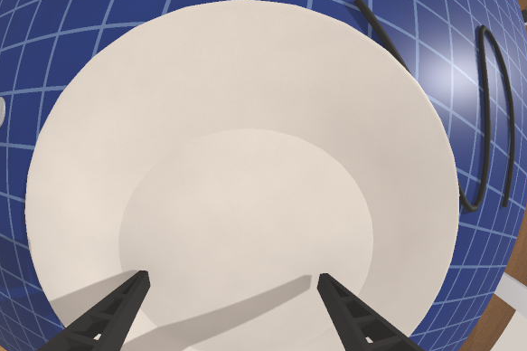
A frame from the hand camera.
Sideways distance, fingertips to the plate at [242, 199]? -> Just about 0.2in to the right.
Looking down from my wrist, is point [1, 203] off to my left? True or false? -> true
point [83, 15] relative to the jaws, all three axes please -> It needs 3.4in to the left, 5.9in up and 0.5in forward.
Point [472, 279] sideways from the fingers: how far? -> For point [472, 279]: 8.8in to the right.
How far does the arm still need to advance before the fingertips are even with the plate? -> Roughly 0.2in.
